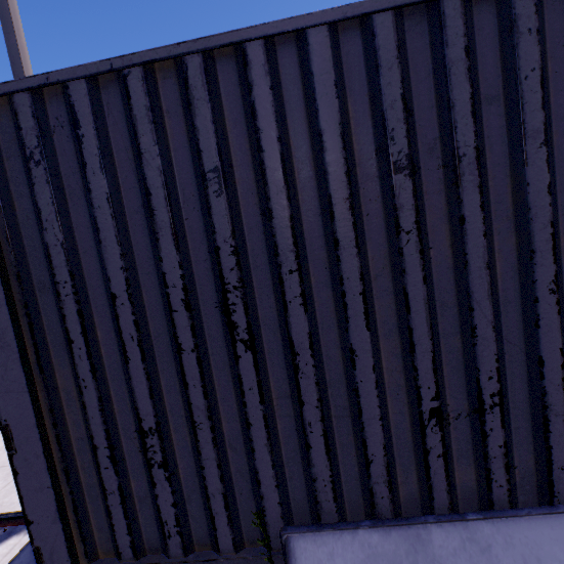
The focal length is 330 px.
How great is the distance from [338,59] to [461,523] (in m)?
2.23

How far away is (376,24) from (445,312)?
4.28 ft

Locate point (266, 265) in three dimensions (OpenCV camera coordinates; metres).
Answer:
(-0.07, -0.08, 1.58)

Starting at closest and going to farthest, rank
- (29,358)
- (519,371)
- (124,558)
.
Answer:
(519,371) → (29,358) → (124,558)

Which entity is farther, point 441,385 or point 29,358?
point 29,358

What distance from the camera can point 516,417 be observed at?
159cm

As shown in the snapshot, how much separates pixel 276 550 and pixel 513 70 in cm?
253

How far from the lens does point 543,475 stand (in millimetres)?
1598

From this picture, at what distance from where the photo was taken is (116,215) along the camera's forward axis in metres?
1.57

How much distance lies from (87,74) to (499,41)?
1.81 metres

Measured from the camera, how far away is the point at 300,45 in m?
1.42

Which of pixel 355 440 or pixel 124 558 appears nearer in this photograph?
pixel 355 440

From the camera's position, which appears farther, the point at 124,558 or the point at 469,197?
the point at 124,558

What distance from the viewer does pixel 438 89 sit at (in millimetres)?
1408

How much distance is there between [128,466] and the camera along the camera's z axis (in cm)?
178

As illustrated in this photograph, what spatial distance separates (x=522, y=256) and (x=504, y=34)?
94 cm

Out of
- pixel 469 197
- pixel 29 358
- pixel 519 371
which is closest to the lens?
pixel 469 197

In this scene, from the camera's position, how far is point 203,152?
4.90 ft

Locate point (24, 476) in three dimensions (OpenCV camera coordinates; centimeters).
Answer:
(-136, 102, 174)

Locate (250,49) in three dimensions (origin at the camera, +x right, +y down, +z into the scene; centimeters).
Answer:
(-14, -102, 142)

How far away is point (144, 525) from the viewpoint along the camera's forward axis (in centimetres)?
182

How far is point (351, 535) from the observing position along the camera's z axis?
5.37 ft

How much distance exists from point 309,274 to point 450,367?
0.81 m
